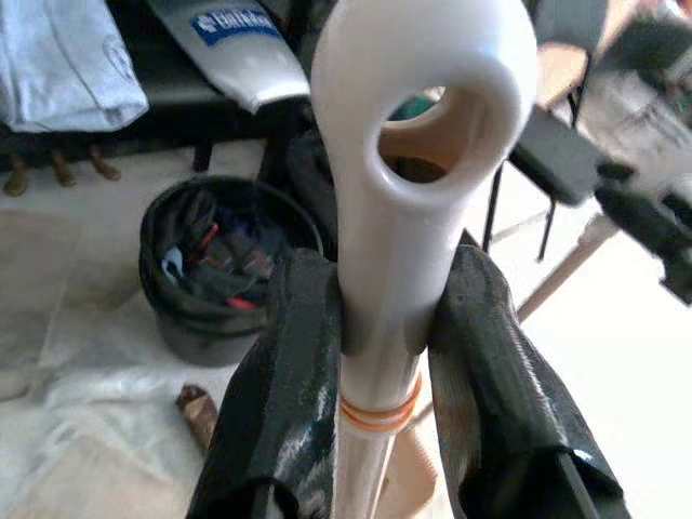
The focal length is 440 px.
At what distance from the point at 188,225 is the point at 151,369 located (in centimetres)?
31.6

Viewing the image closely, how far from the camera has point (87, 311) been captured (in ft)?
2.75

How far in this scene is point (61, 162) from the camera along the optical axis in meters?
0.92

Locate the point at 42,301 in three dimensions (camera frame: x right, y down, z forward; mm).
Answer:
(-576, 88, 822)

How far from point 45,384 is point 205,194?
426 millimetres

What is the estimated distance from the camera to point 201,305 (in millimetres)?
640

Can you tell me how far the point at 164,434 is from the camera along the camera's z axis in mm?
765

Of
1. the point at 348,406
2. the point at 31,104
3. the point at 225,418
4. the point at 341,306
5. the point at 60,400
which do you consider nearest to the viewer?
the point at 225,418

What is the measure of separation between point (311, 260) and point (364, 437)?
2.16 inches

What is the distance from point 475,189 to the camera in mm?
64

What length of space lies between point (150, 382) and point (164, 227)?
31.9 cm

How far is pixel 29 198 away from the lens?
91.5 centimetres

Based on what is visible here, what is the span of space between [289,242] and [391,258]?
0.73m

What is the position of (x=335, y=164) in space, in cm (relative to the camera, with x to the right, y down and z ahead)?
(-0.2, -1.3, 6.3)

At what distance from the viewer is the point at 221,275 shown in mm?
660

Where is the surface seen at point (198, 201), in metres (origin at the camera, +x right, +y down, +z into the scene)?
(-0.247, -0.087, 0.721)

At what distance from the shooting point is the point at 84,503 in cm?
66.8

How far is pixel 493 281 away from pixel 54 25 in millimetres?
588

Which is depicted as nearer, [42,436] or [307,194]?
[42,436]

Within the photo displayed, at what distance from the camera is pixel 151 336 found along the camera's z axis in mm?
853

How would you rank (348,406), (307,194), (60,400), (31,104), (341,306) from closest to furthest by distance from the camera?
(341,306) → (348,406) → (31,104) → (60,400) → (307,194)

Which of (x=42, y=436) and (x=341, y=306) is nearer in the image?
(x=341, y=306)
